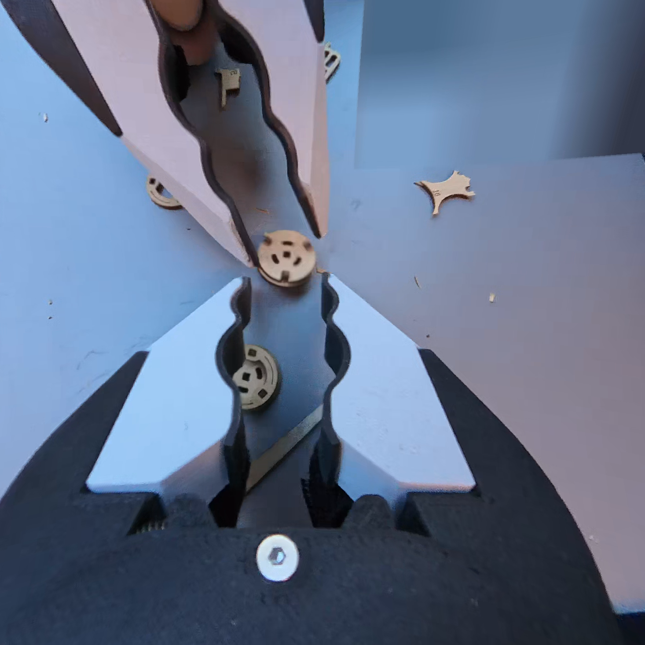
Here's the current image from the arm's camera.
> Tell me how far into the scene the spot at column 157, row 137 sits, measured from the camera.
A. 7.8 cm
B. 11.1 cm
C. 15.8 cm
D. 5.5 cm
B
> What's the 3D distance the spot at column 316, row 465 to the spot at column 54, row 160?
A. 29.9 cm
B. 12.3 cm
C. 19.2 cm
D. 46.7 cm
C
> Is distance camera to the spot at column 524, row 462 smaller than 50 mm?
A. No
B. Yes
A
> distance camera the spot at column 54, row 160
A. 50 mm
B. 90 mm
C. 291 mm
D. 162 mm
D
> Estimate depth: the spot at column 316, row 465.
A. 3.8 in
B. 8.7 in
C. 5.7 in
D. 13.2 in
C
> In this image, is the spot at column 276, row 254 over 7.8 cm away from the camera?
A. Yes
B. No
A
